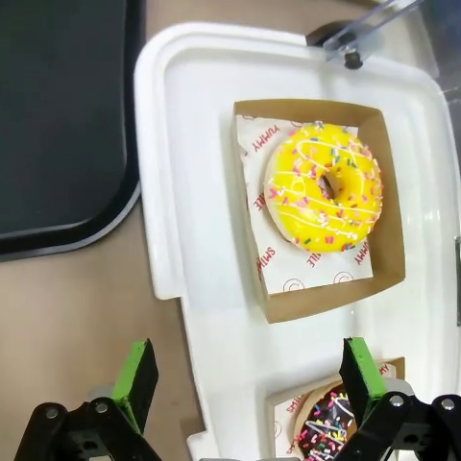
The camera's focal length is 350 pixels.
If the robot turns its camera a little to the left, does the yellow donut move toward the middle of the view? no
Would the yellow donut have to move leftward in the picture to reach its centre? yes
